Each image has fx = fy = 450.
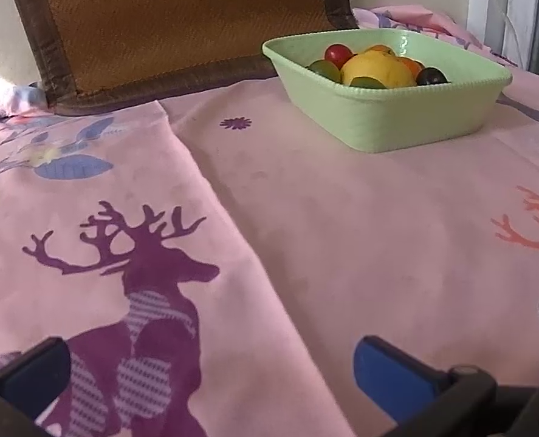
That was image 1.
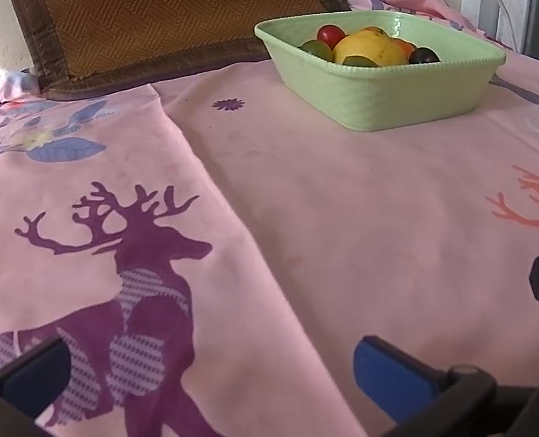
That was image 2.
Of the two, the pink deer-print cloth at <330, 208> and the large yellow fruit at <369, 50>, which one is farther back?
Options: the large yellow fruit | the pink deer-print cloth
the large yellow fruit

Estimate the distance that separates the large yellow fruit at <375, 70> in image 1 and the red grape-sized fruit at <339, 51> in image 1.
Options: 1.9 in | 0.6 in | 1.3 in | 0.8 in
1.9 in

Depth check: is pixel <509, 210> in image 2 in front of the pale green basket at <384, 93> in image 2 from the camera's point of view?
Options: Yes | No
Yes

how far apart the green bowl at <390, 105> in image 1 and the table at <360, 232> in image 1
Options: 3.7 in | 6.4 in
3.7 in

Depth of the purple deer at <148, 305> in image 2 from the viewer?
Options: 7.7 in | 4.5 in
7.7 in

